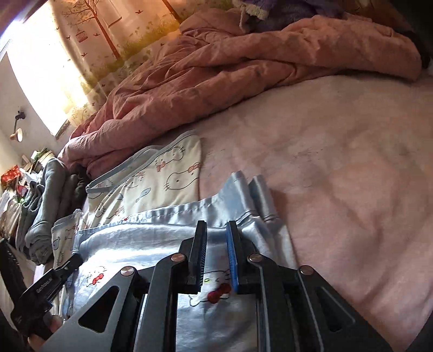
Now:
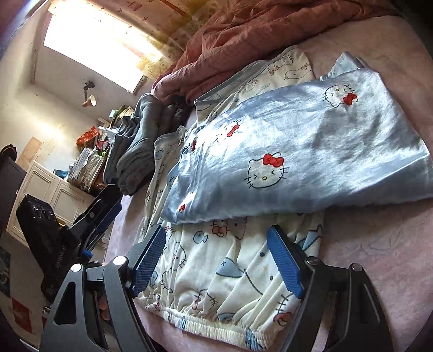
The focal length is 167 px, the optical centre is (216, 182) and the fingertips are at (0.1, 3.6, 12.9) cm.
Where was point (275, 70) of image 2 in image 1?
[161, 167]
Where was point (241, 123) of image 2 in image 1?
[104, 274]
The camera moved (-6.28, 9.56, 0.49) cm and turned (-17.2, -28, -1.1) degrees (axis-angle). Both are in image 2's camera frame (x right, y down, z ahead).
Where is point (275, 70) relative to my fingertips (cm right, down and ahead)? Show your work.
Same point in image 1: (161, 167)
Lens distortion: too large to triangulate
Estimated depth: about 22.3 cm
Right of the camera: about 10.0 cm
Down from the camera: about -19.0 cm
Offset = (right, down, depth) - fingertips = (10.0, -19.0, 22.3) - (0.1, 3.6, 12.9) = (9.9, -22.6, 9.4) cm
If I closed now, would that point be between the fingertips? no
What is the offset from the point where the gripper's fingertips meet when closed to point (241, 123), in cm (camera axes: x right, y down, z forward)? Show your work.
Same point in image 1: (104, 274)
Lens distortion: too large to triangulate
Estimated depth: about 15.2 cm
Right of the camera: about 2.4 cm
Down from the camera: about -5.7 cm
Offset = (right, down, depth) - fingertips = (2.4, -5.7, 15.2) - (0.1, 3.6, 12.9) = (2.3, -9.3, 2.3) cm
If I closed now, would that point be between the fingertips? no
